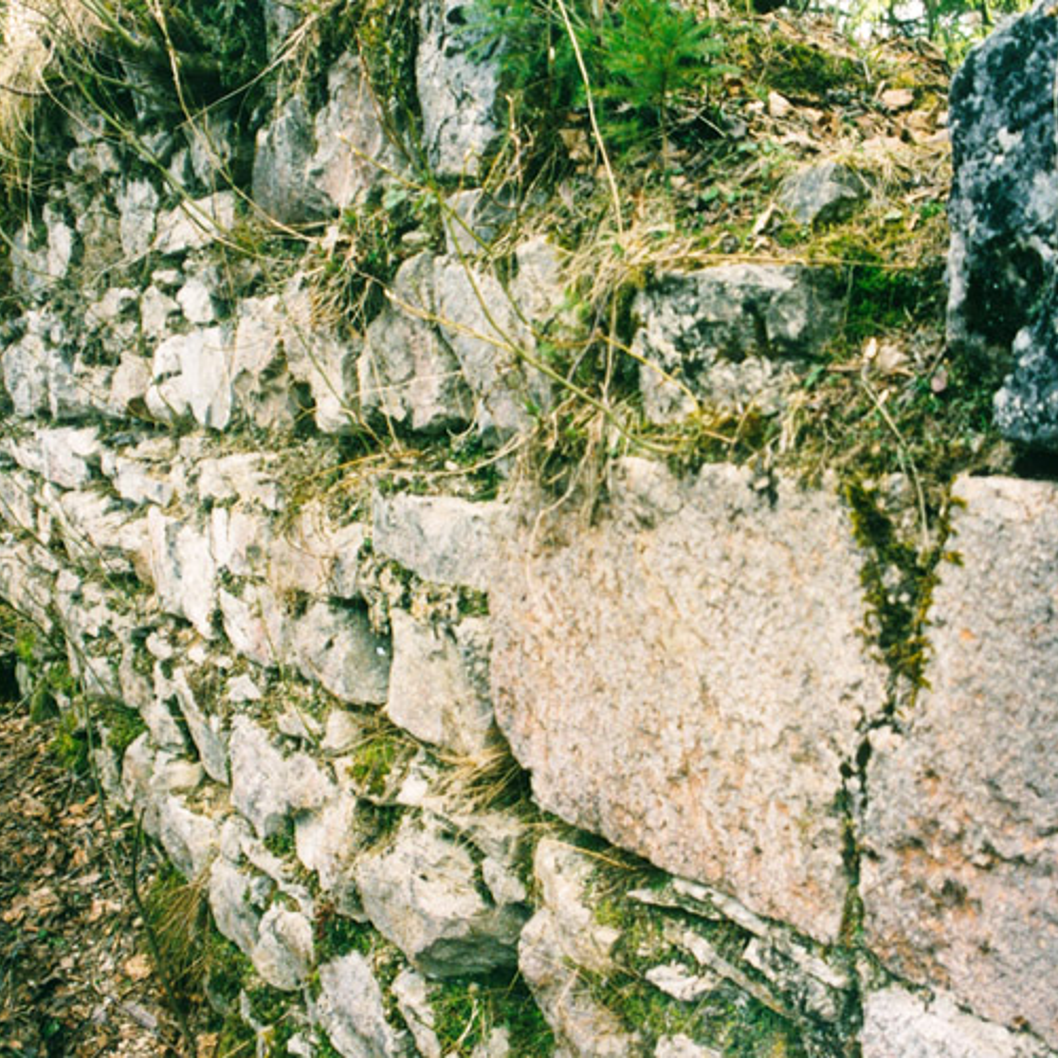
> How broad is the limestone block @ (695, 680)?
520 mm
